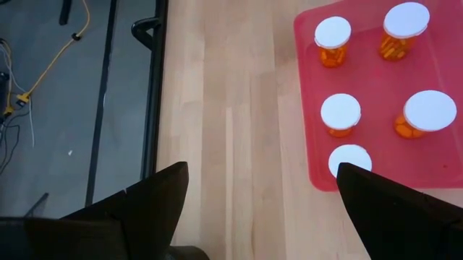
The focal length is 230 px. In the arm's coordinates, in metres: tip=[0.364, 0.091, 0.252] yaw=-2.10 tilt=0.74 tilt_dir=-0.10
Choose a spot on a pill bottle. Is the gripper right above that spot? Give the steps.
Pill bottle: at (333, 28)
Where the gripper would land: (304, 196)
Offset right in the image ≈ 0.066 m
Offset up in the image ≈ 0.216 m
Image right, in the arm's axes = (cos(yaw), sin(yaw)) = (cos(-2.10), sin(-2.10)) = (-0.505, -0.863)
Image up, in the arm's axes = (-sin(yaw), cos(yaw)) = (0.863, -0.505)
Move = offset right × image right + offset up × image up = 0.066 × (-0.505, -0.863) + 0.216 × (0.863, -0.505) = (0.153, -0.166) m
New position = tip + move = (0.364, 0.091) + (0.153, -0.166) = (0.517, -0.075) m
Distance to move = √(0.153² + (-0.166)²) = 0.226 m
Lined up (within 0.02 m)? 0.226 ≥ 0.02, so no
